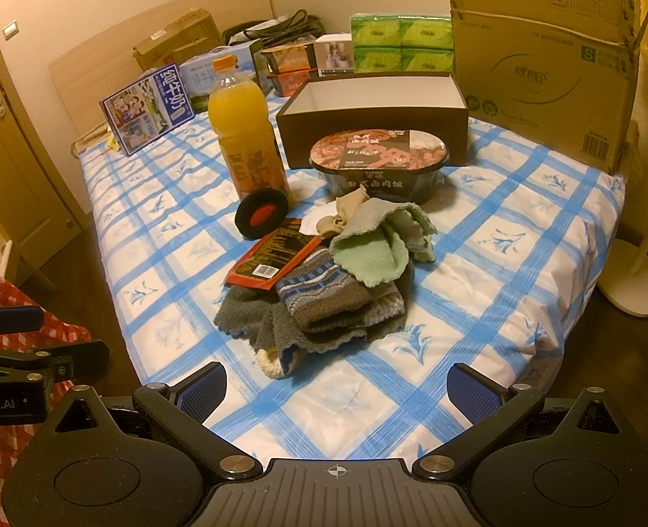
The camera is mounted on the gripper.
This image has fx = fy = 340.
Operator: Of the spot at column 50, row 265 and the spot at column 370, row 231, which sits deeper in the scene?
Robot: spot at column 50, row 265
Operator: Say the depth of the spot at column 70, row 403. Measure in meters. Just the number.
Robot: 0.064
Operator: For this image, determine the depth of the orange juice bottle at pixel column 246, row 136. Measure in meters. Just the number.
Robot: 0.454
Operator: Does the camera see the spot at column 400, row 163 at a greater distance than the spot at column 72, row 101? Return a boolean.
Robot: False
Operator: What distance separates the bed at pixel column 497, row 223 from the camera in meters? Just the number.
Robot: 0.459
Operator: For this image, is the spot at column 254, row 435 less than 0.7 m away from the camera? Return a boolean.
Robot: True
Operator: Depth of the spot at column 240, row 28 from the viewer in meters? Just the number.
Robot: 1.587
